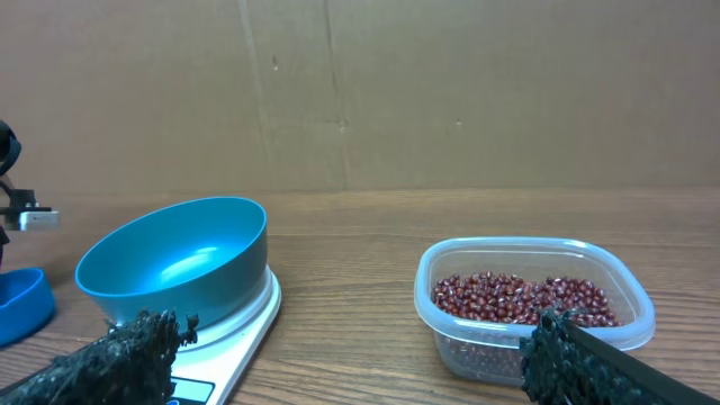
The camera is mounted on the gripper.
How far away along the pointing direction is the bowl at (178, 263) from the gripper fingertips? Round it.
27 cm
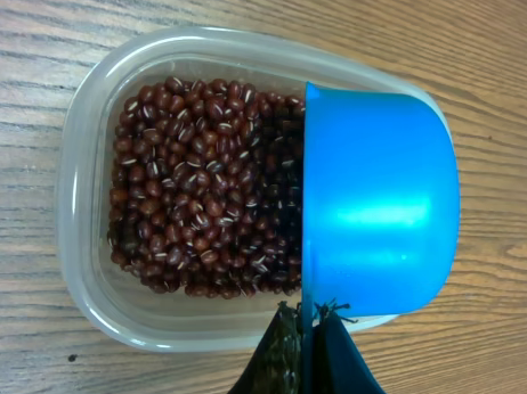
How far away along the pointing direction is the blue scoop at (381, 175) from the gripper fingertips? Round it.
3 cm
